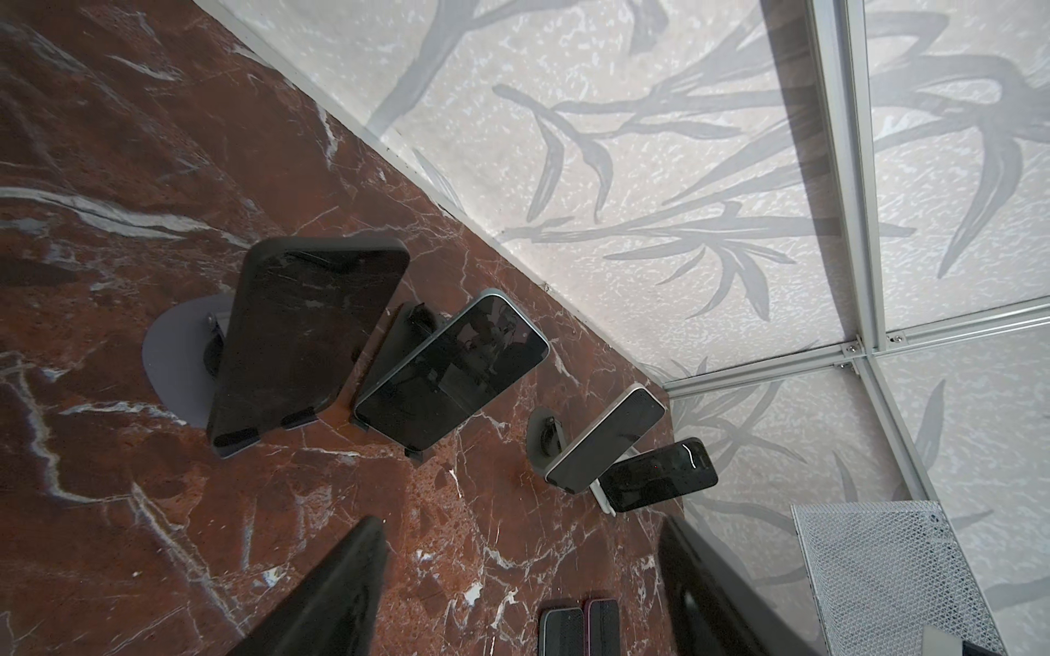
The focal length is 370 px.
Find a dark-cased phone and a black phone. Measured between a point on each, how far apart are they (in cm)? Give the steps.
Dark-cased phone: pixel (315, 288), depth: about 16.2 cm
Black phone: pixel (672, 470), depth: about 48.5 cm
Difference across the image: about 34.7 cm
Depth difference = 48.5 - 16.2 = 32.3 cm
Straight-line distance = sqrt(difference across the image^2 + depth difference^2) = sqrt(34.7^2 + 32.3^2) = 47.4 cm
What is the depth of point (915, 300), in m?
0.606
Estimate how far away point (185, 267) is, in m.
0.242
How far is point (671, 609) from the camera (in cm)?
8.8
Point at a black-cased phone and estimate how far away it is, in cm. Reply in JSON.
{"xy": [559, 630], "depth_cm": 39.2}
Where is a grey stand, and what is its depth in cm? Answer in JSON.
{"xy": [180, 335], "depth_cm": 23.0}
